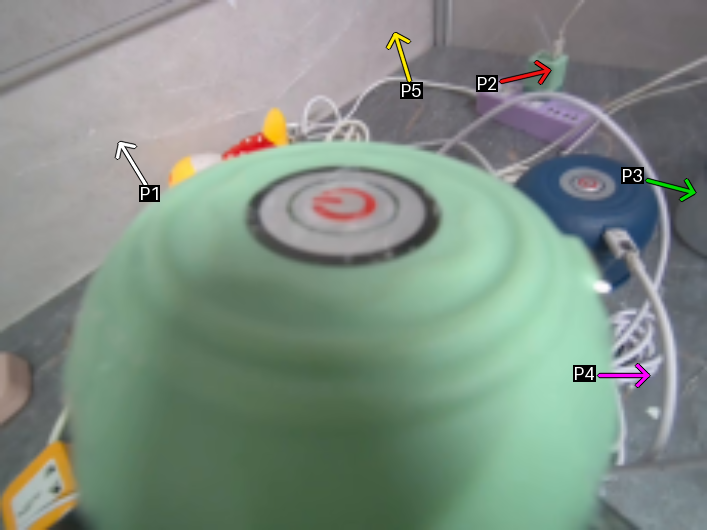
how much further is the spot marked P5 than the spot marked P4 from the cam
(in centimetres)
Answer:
around 40.4 cm
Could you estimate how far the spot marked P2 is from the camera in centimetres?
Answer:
around 37.1 cm
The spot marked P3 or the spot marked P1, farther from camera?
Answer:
the spot marked P1
